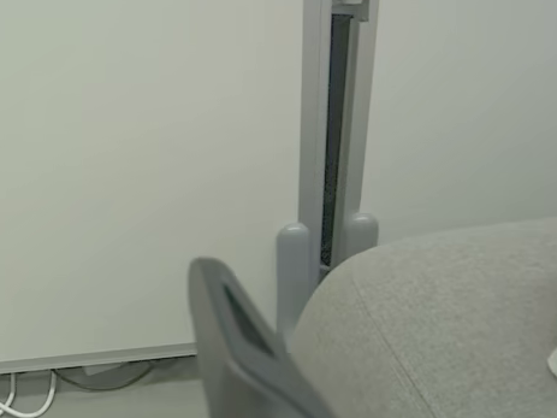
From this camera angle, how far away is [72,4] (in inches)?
22.81

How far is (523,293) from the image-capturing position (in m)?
0.41

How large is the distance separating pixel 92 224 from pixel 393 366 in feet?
1.36

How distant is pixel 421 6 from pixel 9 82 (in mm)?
438

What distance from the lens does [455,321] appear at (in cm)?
39.3

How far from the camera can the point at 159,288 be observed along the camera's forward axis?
738mm

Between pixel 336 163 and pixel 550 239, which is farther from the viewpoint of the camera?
pixel 336 163

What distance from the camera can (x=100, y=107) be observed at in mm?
627

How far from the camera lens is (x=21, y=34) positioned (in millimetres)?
573

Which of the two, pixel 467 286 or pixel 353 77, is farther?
pixel 353 77

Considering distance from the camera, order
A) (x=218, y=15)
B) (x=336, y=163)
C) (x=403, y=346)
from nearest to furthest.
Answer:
(x=403, y=346), (x=218, y=15), (x=336, y=163)

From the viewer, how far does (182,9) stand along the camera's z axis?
61.6 centimetres

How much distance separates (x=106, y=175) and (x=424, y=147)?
1.204 ft

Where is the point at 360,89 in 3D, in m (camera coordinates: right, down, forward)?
(0.083, -0.130, 0.713)

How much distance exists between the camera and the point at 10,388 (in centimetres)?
76.7

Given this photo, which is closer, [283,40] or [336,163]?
[283,40]

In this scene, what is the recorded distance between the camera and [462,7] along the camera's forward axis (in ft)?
2.33

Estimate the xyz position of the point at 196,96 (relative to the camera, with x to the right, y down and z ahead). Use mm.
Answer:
(-88, -123, 657)

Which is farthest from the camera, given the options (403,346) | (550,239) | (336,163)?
(336,163)

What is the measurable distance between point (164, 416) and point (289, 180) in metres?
0.35

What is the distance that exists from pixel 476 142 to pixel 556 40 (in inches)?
5.01

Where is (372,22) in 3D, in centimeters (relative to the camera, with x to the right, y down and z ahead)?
(9.1, -19.4, 68.7)

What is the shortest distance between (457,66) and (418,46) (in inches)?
2.08
